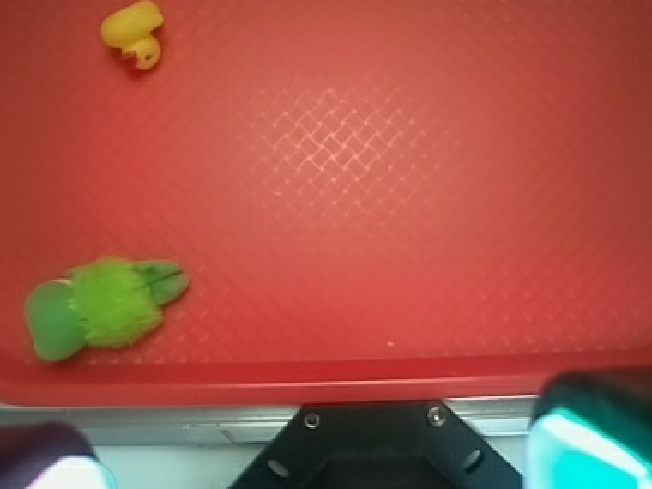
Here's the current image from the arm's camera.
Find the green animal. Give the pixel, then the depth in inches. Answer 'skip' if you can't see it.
[102, 306], 10 inches
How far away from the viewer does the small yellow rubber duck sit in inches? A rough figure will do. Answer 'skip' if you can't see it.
11
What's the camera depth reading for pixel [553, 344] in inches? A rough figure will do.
11
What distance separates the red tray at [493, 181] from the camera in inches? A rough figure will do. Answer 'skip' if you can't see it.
12
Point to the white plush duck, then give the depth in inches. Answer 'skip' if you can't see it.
skip
